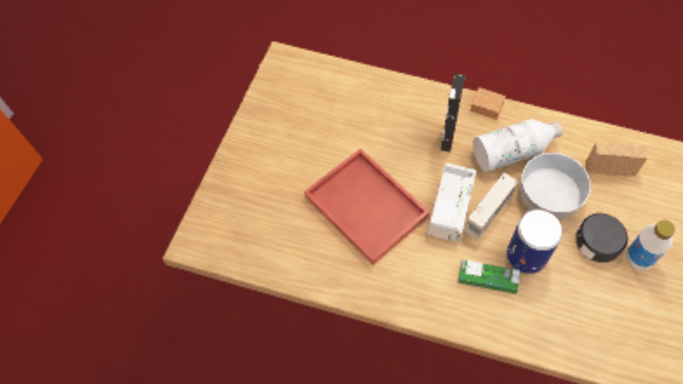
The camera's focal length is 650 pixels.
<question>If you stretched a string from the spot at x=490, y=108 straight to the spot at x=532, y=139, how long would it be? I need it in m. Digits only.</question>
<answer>0.12</answer>
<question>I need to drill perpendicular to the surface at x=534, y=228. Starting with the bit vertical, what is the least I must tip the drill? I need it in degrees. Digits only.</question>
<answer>0</answer>
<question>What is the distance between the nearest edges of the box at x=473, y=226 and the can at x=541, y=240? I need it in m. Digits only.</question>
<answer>0.05</answer>
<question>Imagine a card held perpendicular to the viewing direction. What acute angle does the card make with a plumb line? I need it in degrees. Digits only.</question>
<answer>61</answer>
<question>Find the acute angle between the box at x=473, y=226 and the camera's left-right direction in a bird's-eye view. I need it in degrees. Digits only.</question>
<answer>51</answer>
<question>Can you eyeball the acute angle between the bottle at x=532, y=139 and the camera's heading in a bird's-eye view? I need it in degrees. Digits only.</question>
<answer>76</answer>
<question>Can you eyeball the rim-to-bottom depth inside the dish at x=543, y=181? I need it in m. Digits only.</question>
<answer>0.04</answer>
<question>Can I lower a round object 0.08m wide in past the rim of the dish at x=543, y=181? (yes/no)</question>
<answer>yes</answer>
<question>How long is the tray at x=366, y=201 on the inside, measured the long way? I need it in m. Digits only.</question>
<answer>0.17</answer>
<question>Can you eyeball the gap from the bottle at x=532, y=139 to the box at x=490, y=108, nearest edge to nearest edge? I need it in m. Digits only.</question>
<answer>0.05</answer>
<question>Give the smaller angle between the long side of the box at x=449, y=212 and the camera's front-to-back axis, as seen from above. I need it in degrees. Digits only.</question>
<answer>22</answer>
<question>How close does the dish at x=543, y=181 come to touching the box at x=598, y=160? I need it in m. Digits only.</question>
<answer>0.03</answer>
